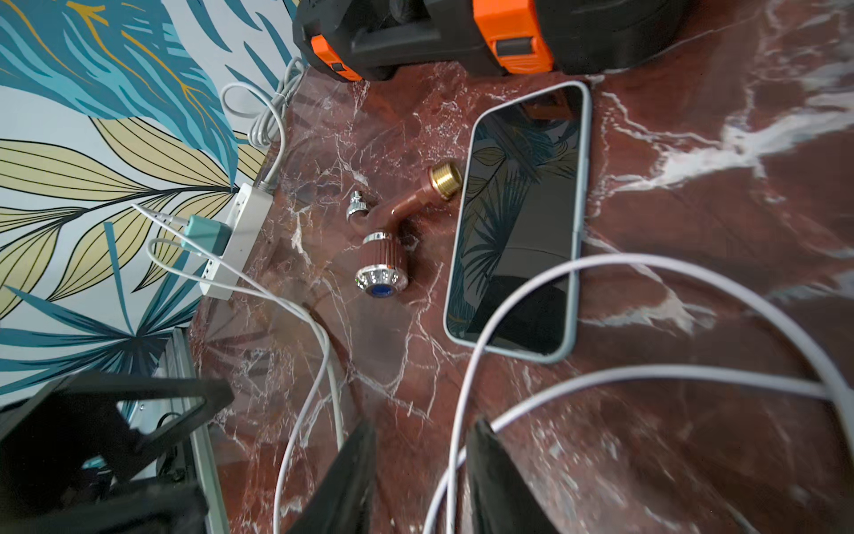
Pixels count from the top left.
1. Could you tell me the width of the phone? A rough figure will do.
Measured across, the phone comes to 3 inches.
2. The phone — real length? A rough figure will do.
The object referred to as the phone is roughly 6 inches long.
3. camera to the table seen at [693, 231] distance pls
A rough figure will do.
Looking through the camera, the table is about 5 inches away.
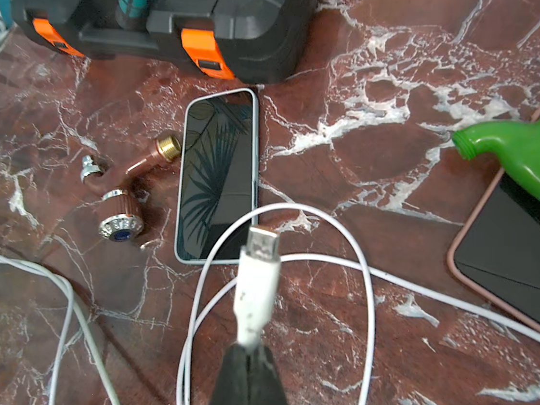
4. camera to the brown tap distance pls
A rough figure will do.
Looking through the camera, the brown tap is about 11 inches away.
